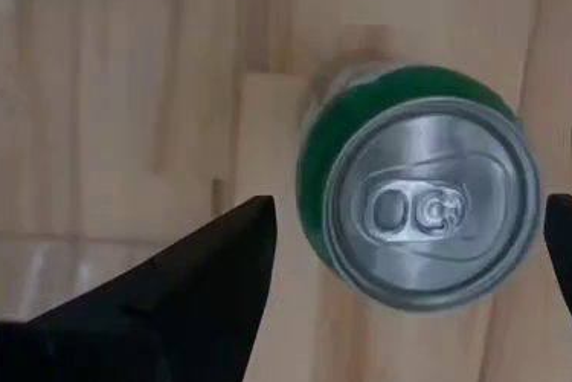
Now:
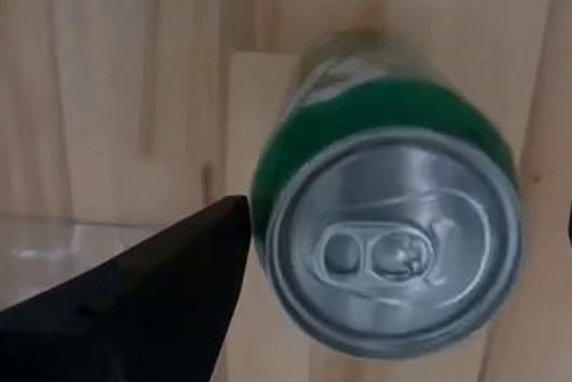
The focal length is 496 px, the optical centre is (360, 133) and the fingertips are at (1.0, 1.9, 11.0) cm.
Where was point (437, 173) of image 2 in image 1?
[467, 137]
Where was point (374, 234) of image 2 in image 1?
[418, 189]
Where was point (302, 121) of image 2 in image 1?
[353, 96]
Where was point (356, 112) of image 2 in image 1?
[398, 87]
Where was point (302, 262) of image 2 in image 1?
[353, 220]
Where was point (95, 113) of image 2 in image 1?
[111, 129]
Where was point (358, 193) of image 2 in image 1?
[403, 154]
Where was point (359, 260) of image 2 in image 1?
[405, 215]
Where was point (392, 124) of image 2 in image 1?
[431, 95]
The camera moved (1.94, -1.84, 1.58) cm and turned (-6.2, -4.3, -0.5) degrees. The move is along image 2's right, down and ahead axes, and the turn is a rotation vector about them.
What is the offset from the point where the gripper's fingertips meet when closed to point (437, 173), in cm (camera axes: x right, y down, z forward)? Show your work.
Same point in image 1: (467, 137)
Lens distortion: small
With the camera's turn undone = (467, 137) rotated by (6.2, 4.3, 0.5) degrees = (508, 84)
Parallax in y = 84 − 173 = -89 px
Pixels from centre = 84 − 133 = -49 px
Depth = (focal length × move down − pixels from centre × move ahead) / parallax = (496 × (-1.84) − (-49) × 1.58) / (-89) = (-912.64 − (-77.42)) / (-89) = -835.22 / (-89) = 9.4 cm
Right of the camera = (x − centre x) × depth / focal length = (437 − 360) × 9.4 / 496 = 1.5 cm
Down from the camera = (y − centre y) × depth / focal length = (173 − 133) × 9.4 / 496 = 0.8 cm
From the fingertips = (right, down, depth) − fingertips = (1.5, 0.8, 9.4) − (1.0, 1.9, 11.0) = (0.5, -1.1, -1.6) cm
Between the fingers? maybe
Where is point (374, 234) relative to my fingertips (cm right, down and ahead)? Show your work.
Same point in image 1: (418, 189)
Lens distortion: small
With the camera's turn undone = (418, 189) rotated by (6.2, 4.3, 0.5) degrees = (455, 136)
Parallax in y = 136 − 234 = -98 px
Pixels from centre = 136 − 133 = 3 px
Depth = (focal length × move down − pixels from centre × move ahead) / parallax = (496 × (-1.84) − 3 × 1.58) / (-98) = (-912.64 − 4.74) / (-98) = -917.38 / (-98) = 9.4 cm
Right of the camera = (x − centre x) × depth / focal length = (374 − 360) × 9.4 / 496 = 0.3 cm
Down from the camera = (y − centre y) × depth / focal length = (234 − 133) × 9.4 / 496 = 1.9 cm
From the fingertips = (right, down, depth) − fingertips = (0.3, 1.9, 9.4) − (1.0, 1.9, 11.0) = (-0.7, 0.0, -1.6) cm
Between the fingers? yes
